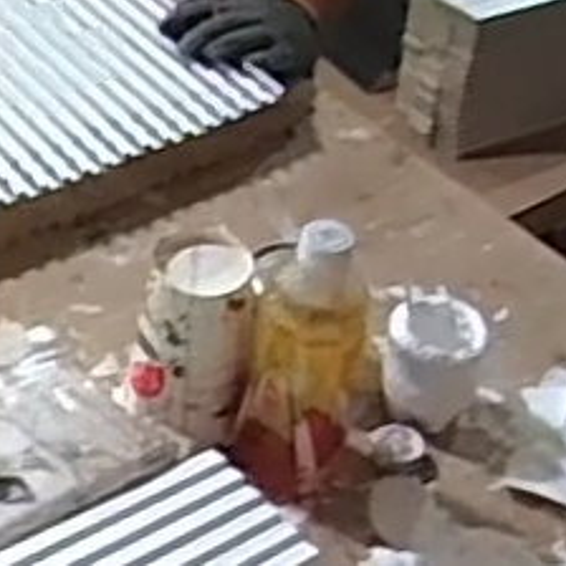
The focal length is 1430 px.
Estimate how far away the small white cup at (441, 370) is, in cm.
93.3
